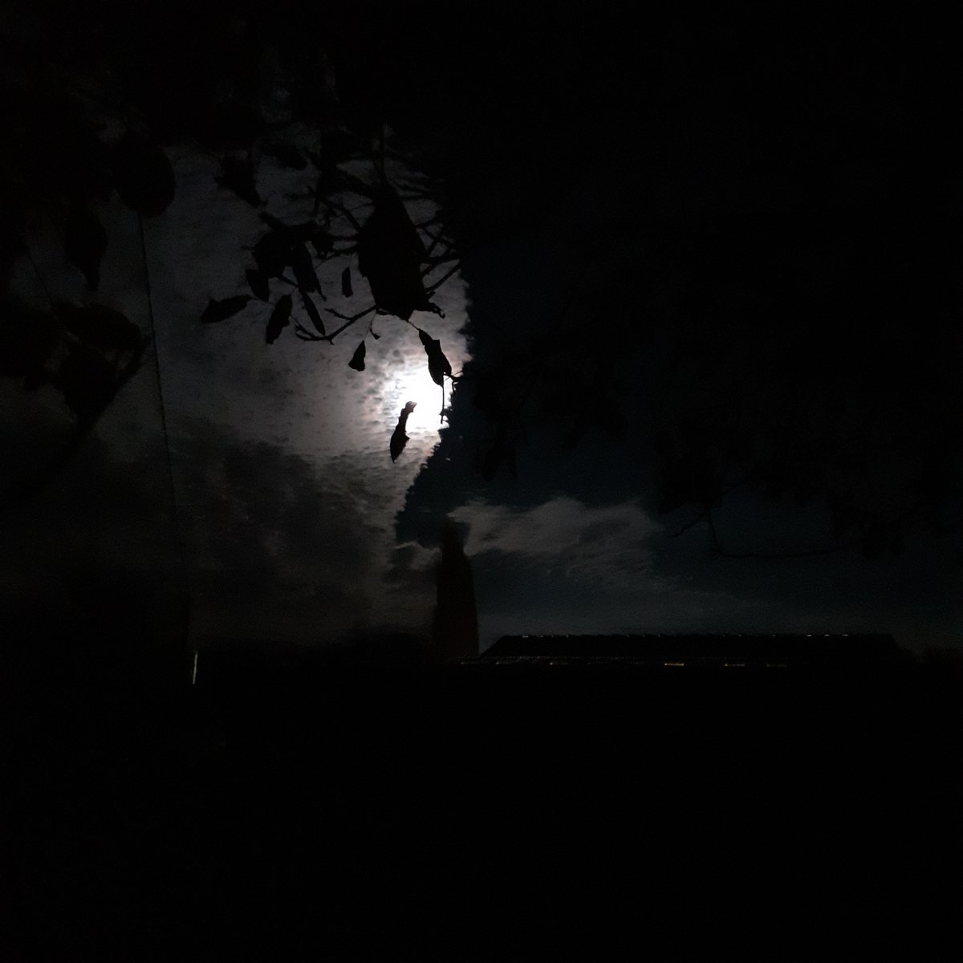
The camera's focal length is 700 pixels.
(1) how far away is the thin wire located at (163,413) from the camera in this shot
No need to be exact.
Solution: I'd estimate 3.41 m.
